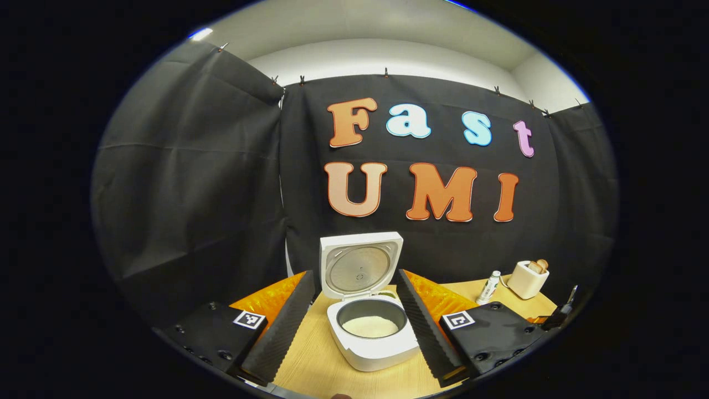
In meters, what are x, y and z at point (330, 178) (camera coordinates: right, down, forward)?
(-0.117, -0.120, 0.852)

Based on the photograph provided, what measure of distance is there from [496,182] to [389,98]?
75.8 cm

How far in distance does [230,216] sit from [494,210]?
1.241 meters

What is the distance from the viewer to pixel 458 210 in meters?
0.765

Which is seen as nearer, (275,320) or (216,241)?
(275,320)

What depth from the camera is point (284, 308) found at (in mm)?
86

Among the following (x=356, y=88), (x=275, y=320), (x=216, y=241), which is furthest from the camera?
(x=356, y=88)

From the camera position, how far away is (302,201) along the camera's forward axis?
90.3 cm

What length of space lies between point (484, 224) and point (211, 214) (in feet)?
4.026

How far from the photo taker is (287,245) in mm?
917

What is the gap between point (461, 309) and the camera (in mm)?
74

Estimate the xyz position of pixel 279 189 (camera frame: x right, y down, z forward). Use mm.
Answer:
(-405, -65, 897)

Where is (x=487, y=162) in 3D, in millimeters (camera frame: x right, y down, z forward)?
(699, -225, 717)

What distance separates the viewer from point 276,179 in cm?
86.9

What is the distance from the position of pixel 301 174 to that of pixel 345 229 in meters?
0.398

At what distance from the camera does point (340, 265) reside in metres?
0.398

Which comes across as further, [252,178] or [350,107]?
[350,107]

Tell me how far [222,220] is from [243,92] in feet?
2.185

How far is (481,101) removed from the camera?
2.253ft

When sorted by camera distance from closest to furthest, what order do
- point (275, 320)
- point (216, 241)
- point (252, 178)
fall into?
point (275, 320) → point (216, 241) → point (252, 178)

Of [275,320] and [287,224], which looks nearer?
[275,320]

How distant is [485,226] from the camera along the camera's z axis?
744 mm

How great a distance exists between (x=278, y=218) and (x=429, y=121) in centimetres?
96.8
